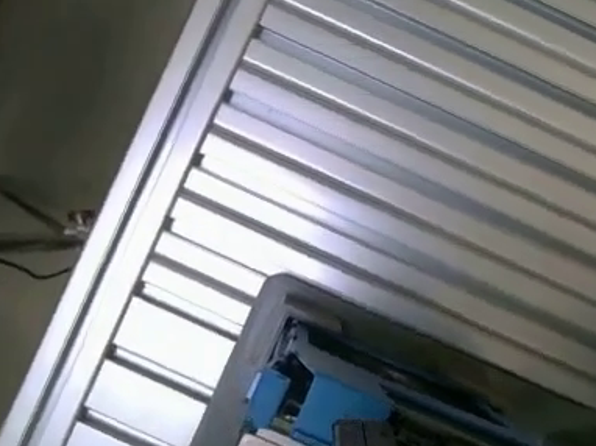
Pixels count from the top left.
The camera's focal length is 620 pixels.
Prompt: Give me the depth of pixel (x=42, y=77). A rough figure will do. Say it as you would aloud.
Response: One hundred nineteen centimetres.

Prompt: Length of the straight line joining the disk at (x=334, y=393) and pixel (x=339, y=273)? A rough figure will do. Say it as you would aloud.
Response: Sixteen centimetres.

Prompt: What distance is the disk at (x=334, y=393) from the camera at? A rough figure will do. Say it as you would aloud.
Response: Nineteen centimetres.

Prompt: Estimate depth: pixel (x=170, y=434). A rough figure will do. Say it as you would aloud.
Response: Thirty-four centimetres.

